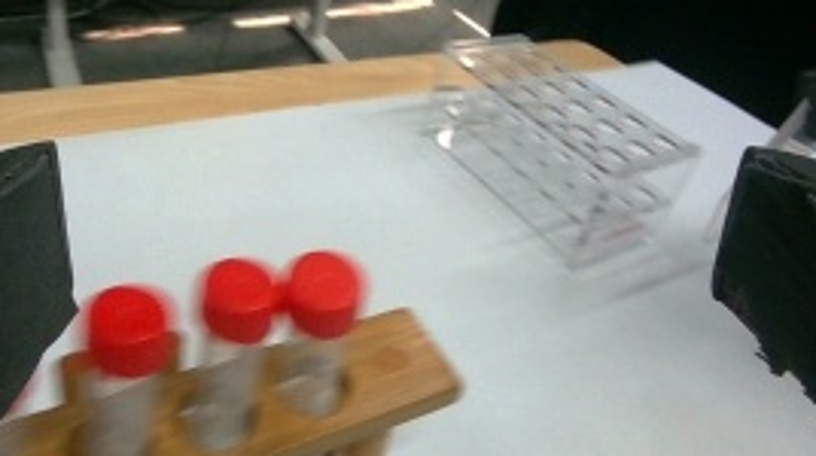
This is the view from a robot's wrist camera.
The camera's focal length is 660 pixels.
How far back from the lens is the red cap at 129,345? 14.2 cm.
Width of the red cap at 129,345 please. 1.6 cm.
